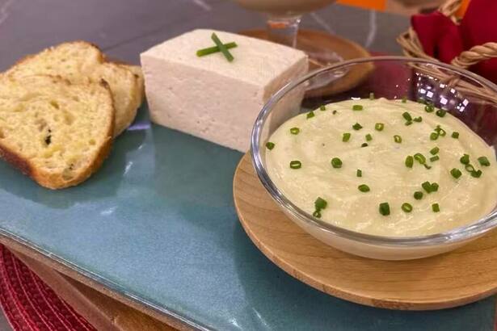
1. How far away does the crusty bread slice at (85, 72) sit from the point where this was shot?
588 millimeters.
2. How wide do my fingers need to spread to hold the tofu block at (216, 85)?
74 millimeters.
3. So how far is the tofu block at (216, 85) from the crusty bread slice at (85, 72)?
111 millimeters.
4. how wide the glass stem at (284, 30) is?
22 millimeters.
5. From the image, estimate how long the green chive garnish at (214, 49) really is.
26 millimeters.
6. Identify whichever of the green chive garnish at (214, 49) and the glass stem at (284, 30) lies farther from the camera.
The glass stem.
